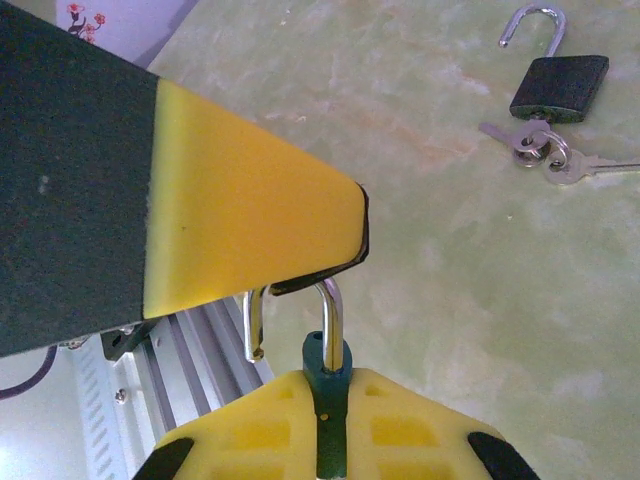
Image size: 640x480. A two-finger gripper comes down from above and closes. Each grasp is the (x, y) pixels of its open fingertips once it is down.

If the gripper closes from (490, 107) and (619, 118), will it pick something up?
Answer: Yes

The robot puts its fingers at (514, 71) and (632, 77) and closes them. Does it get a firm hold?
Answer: Yes

